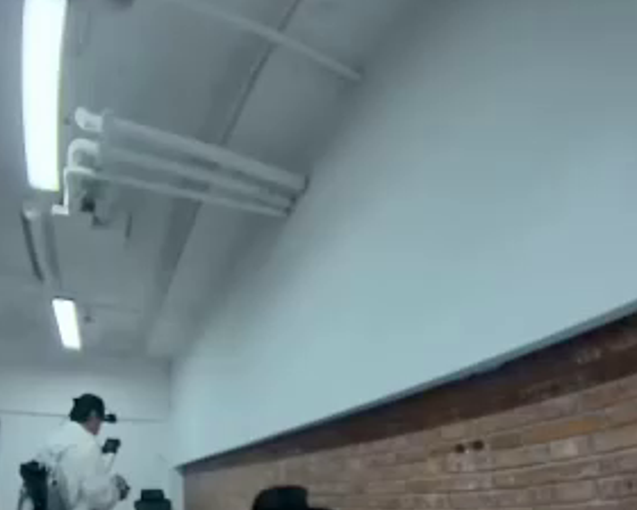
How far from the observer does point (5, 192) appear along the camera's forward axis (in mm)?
2252

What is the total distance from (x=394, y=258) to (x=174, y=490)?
4.419 metres

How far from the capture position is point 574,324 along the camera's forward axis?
2.380ft

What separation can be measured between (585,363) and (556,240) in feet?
1.070

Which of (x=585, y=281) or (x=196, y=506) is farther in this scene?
(x=196, y=506)

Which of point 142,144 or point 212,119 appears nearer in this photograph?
point 142,144

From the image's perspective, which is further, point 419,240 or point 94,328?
point 94,328

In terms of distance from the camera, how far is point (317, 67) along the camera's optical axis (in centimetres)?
192.1

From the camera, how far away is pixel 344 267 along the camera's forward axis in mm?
1574

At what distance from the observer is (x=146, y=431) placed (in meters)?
3.834

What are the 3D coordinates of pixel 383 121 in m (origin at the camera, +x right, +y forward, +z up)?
(0.292, 1.619, 0.610)

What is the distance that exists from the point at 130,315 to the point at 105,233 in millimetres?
2008

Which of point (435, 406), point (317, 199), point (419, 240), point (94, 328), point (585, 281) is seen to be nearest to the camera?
point (585, 281)

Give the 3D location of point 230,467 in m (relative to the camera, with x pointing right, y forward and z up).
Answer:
(-0.739, 2.421, -1.768)

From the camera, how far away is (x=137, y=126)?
1678 mm

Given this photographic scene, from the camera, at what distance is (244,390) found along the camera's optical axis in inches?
85.60

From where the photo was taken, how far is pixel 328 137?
2033 mm

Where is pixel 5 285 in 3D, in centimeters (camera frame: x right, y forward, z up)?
(-349.3, 302.3, -6.0)

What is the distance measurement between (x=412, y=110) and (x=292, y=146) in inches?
39.69

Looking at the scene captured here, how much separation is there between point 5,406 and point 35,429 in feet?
1.749

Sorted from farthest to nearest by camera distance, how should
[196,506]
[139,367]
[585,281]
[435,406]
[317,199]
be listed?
[139,367]
[196,506]
[317,199]
[435,406]
[585,281]

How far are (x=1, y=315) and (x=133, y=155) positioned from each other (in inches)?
146.14

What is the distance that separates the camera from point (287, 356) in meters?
1.794
